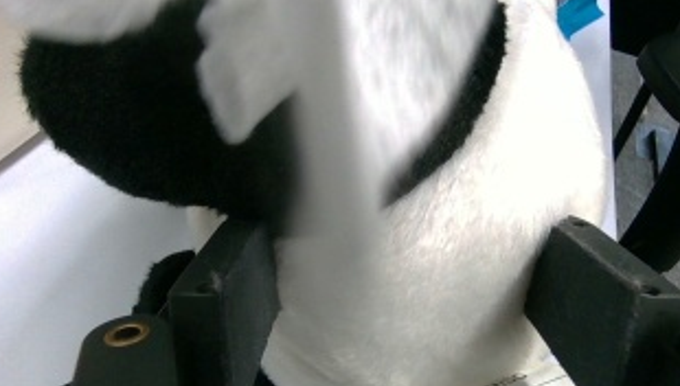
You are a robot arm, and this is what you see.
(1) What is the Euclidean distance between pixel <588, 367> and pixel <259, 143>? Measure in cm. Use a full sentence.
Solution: As the crow flies, pixel <588, 367> to pixel <259, 143> is 7.0 cm.
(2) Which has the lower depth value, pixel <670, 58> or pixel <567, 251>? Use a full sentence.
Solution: Depth-wise, of pixel <670, 58> and pixel <567, 251>, the nearer is pixel <567, 251>.
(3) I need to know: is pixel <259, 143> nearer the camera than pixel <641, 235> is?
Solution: Yes
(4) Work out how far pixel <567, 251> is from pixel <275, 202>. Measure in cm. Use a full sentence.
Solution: The estimated distance from pixel <275, 202> to pixel <567, 251> is 5.3 cm.
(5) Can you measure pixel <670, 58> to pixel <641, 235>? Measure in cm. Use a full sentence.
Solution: The actual distance between pixel <670, 58> and pixel <641, 235> is close to 21.3 cm.
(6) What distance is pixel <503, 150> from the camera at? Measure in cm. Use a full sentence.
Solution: In this image, the depth of pixel <503, 150> is roughly 8.4 cm.
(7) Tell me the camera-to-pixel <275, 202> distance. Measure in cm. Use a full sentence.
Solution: Looking through the camera, pixel <275, 202> is about 8.2 cm away.
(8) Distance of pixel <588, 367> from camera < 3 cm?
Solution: No
